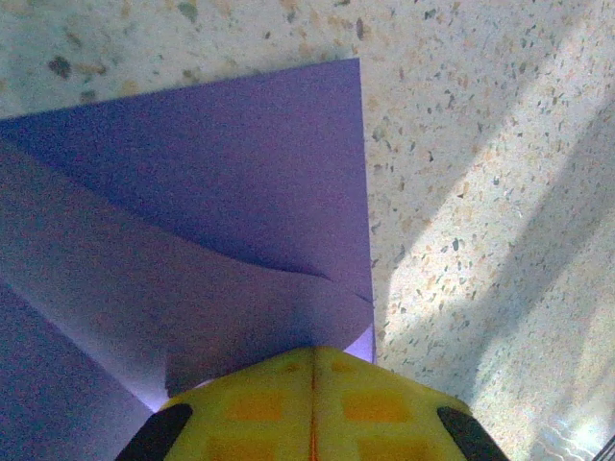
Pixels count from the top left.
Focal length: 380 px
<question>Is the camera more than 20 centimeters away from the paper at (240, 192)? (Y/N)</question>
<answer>N</answer>
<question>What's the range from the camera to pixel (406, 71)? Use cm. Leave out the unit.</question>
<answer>8.6</answer>
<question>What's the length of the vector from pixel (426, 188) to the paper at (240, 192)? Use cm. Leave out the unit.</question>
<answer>5.7</answer>
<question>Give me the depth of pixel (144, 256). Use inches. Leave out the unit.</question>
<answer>2.4</answer>
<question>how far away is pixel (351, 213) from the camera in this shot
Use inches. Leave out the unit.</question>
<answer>3.3</answer>
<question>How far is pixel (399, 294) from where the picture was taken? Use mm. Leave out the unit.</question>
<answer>108</answer>
